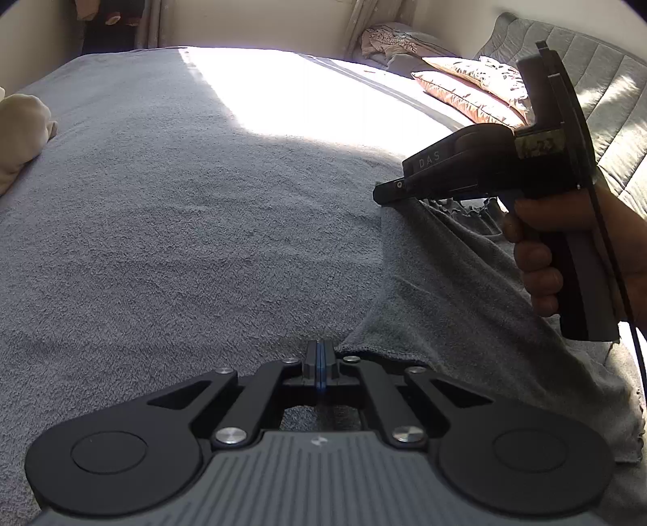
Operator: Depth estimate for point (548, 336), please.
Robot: Approximately 19.7 cm.
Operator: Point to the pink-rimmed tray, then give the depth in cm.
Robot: Not in the image.
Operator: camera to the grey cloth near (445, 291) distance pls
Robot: Approximately 20.7 cm.
